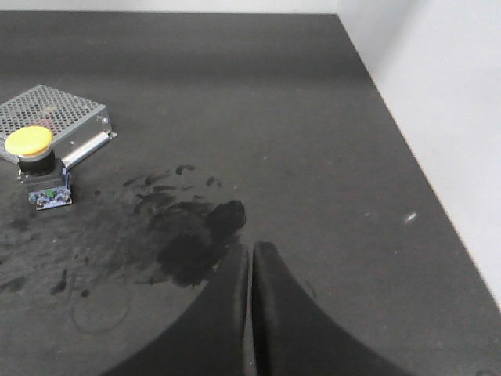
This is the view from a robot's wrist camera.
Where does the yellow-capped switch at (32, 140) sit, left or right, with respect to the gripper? Left.
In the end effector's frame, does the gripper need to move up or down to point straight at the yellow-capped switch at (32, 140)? Down.
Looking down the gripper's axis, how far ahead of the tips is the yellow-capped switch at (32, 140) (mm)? Around 233 mm.
